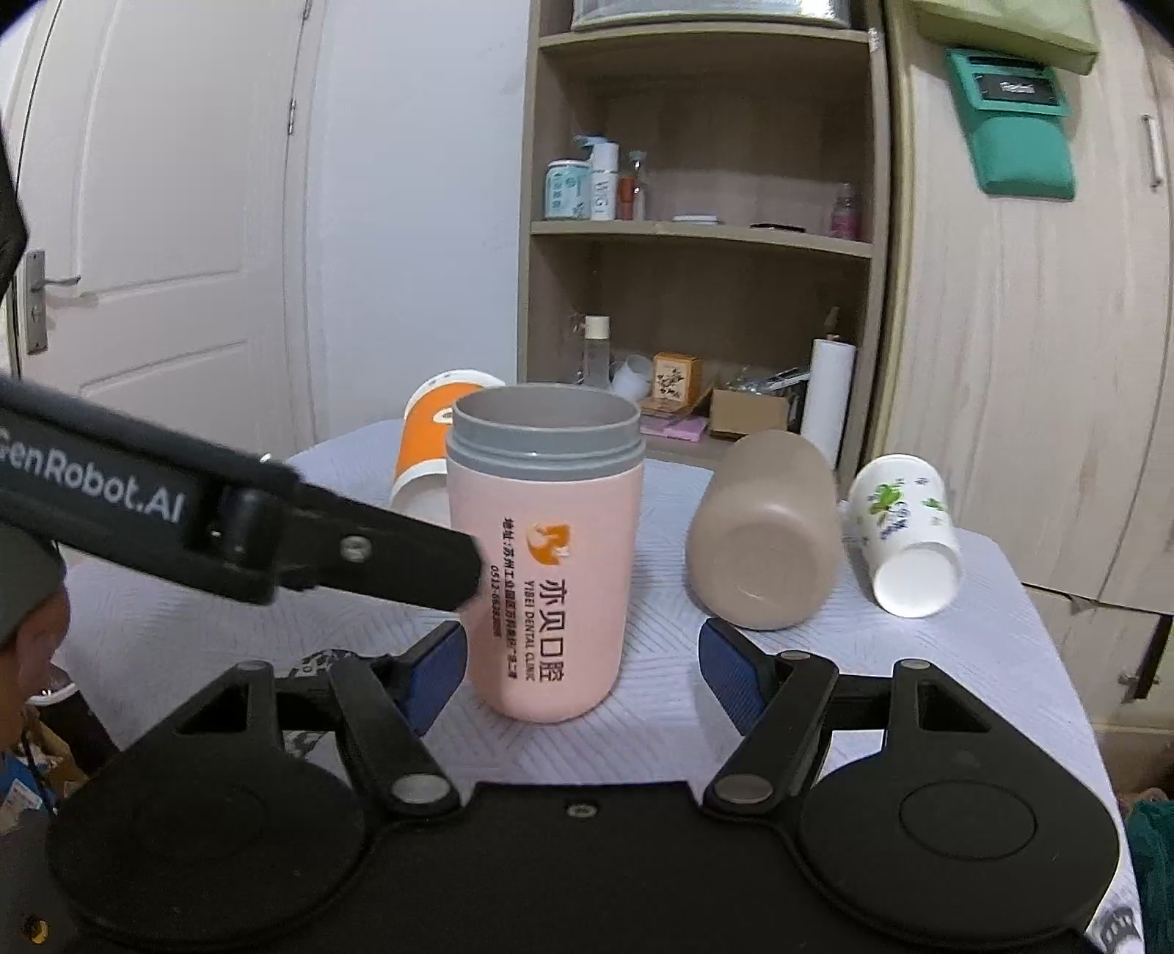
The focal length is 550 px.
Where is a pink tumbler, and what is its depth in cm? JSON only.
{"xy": [544, 461], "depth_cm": 14.4}
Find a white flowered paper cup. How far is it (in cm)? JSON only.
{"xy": [899, 494], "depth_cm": 27.2}
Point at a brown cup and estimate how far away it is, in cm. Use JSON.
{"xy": [764, 551], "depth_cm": 23.0}
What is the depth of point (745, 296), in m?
0.873
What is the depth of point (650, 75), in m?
0.689
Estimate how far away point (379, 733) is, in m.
0.067
